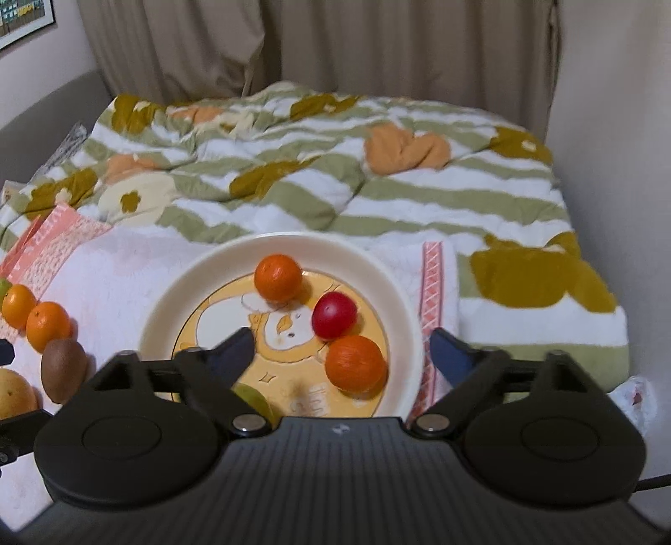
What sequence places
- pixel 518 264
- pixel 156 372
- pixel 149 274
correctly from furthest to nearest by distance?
pixel 518 264 > pixel 149 274 > pixel 156 372

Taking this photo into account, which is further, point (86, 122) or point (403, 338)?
point (86, 122)

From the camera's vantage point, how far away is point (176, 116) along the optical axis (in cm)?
91.9

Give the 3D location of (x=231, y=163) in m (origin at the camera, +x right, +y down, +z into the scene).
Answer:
(-0.276, -0.241, 0.746)

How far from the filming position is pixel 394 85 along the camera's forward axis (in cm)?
111.8

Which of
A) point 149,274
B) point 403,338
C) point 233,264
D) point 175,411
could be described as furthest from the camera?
point 149,274

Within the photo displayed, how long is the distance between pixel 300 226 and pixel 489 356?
494mm

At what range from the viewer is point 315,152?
2.465ft

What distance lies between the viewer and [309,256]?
0.252 meters

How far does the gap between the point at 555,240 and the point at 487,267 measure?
0.598 ft

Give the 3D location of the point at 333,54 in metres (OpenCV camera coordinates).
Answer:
(-0.025, -0.828, 1.083)

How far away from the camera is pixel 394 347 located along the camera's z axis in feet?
0.652

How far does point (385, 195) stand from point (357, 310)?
468 millimetres

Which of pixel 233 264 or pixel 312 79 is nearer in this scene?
pixel 233 264

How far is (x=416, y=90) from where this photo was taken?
43.34 inches

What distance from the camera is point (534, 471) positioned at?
37 millimetres

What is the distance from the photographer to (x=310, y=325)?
0.741 ft

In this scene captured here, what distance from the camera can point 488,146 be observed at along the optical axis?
2.428ft

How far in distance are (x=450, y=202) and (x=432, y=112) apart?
50.7 centimetres

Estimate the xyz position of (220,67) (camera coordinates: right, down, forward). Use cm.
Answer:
(-51.2, -82.1, 110.0)

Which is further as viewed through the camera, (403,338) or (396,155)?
(396,155)

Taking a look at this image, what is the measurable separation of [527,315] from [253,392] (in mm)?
322

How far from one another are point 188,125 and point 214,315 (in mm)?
936
